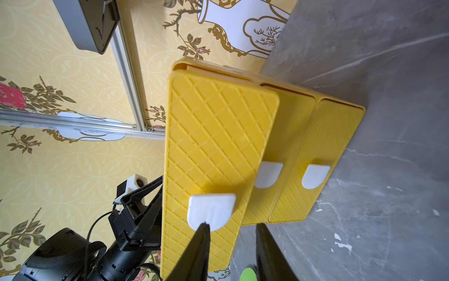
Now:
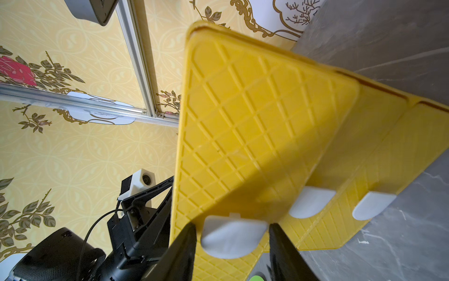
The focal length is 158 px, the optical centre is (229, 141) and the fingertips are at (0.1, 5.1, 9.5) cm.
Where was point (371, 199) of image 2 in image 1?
[312, 169]
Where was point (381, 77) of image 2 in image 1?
[320, 84]
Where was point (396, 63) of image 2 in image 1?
[327, 74]
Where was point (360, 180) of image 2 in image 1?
[303, 158]
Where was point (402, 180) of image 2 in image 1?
[333, 155]
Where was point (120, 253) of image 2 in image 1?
[122, 238]
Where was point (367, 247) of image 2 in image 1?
[321, 213]
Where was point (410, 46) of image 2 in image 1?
[333, 62]
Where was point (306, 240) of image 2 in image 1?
[274, 212]
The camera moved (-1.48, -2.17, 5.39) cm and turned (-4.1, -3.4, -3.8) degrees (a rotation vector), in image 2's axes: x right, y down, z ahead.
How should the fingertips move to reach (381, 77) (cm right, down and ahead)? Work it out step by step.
Same point in image 1: (320, 84)
Lens distortion: small
Corrected for the turn = (320, 84) rotated by (4.1, 3.4, 3.8) degrees = (340, 75)
Parallax in x = 340 - 381 = -41 px
Pixels from centre = 340 - 229 = 111 px
Depth = (focal length · move right - pixels from centre · move ahead) / parallax = (158 · (-1.48) - 111 · 5.39) / (-41) = (-233.84 - 598.29) / (-41) = -832.13 / (-41) = 20.3 cm
Right of the camera ≈ 19.6 cm
Down from the camera ≈ -7.7 cm
From the fingertips = (right, down, depth) - fingertips = (19.6, -7.7, 20.3) - (0.1, 5.1, 9.5) = (19.5, -12.8, 10.8) cm
If I closed now, would that point be between the fingertips? no
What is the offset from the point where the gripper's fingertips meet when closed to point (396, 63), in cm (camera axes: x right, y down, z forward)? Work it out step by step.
Same point in image 1: (327, 74)
Lens distortion: small
Corrected for the turn = (327, 74) rotated by (4.1, 3.4, 3.8) degrees = (349, 65)
Parallax in x = 349 - 396 = -47 px
Pixels from centre = 349 - 229 = 120 px
Depth = (focal length · move right - pixels from centre · move ahead) / parallax = (158 · (-1.48) - 120 · 5.39) / (-47) = (-233.84 - 646.8) / (-47) = -880.64 / (-47) = 18.7 cm
Right of the camera ≈ 19.8 cm
Down from the camera ≈ -8.6 cm
From the fingertips = (right, down, depth) - fingertips = (19.8, -8.6, 18.7) - (0.1, 5.1, 9.5) = (19.7, -13.7, 9.2) cm
If I closed now, would that point be between the fingertips? no
